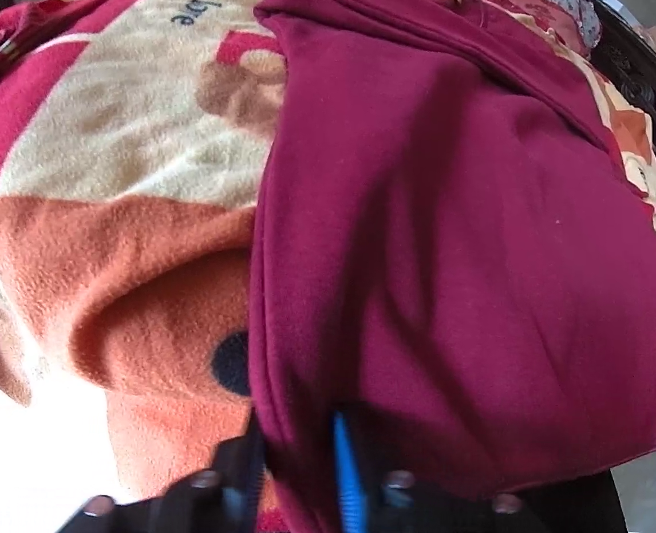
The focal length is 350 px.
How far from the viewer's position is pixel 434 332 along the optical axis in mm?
130

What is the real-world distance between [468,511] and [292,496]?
0.056 m

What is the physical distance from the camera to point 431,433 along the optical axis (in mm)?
114

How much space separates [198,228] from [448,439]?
119mm

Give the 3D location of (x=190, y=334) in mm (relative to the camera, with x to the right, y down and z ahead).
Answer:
(-47, 22, 111)

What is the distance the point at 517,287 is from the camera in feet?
0.503

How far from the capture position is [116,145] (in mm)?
127

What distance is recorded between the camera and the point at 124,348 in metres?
0.104

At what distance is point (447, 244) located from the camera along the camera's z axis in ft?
0.495

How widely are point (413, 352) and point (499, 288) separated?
0.197 feet

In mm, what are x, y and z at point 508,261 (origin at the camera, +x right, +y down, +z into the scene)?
(90, -5, 159)

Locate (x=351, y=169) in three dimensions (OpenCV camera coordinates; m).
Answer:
(0.010, -0.039, 0.138)

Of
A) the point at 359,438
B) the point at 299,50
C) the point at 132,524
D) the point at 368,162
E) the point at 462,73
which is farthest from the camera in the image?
the point at 462,73

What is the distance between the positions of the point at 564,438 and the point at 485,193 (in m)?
0.134

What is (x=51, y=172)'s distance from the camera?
10.6 cm

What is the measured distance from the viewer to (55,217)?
99 millimetres

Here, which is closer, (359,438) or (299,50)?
(359,438)

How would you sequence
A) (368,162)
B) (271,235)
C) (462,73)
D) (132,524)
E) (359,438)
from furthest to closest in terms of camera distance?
(462,73), (368,162), (271,235), (359,438), (132,524)

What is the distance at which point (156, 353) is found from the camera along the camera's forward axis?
0.107 meters

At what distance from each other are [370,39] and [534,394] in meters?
0.250

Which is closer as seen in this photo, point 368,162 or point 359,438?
point 359,438

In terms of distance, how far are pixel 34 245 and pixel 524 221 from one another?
0.229 metres

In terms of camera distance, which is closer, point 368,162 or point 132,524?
point 132,524
